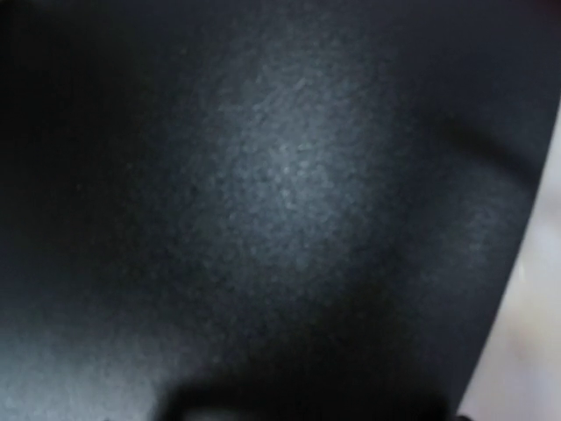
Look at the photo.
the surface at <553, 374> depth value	94 millimetres.
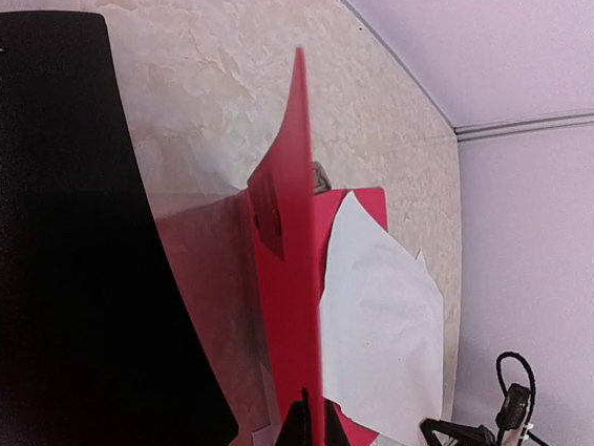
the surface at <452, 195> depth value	735 millimetres.
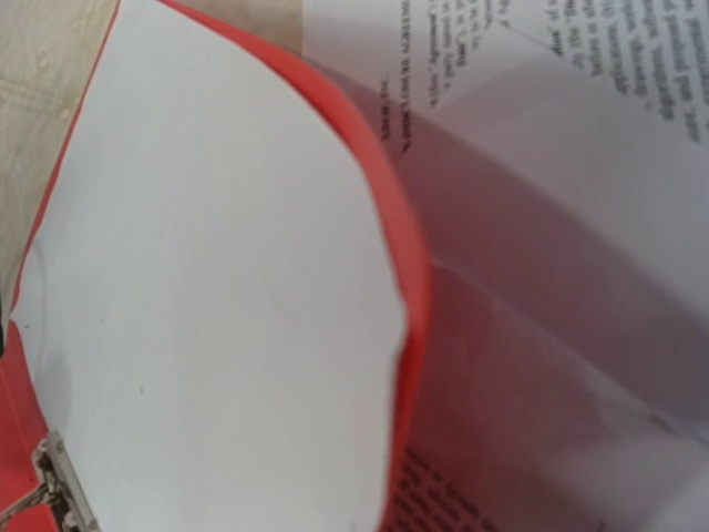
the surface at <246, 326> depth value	167 millimetres.
